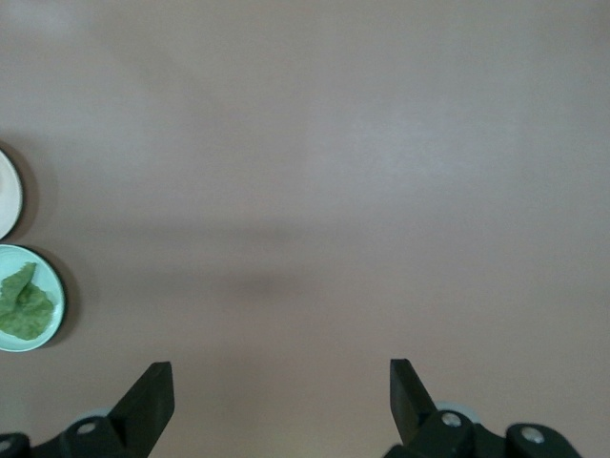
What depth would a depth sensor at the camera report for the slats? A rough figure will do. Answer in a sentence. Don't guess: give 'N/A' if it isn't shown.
N/A
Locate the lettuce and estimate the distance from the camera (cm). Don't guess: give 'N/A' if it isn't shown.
x=20, y=306, 66 cm
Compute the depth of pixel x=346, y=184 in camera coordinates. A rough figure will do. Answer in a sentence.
I'd say 61 cm.
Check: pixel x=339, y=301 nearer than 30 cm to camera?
No.
